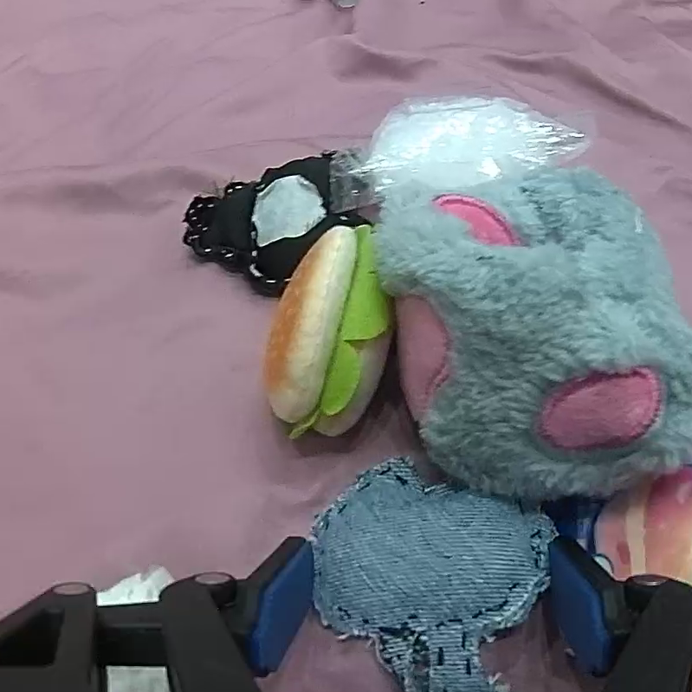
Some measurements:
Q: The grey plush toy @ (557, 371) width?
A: 6.6 centimetres
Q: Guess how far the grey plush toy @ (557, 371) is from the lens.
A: 13.0 centimetres
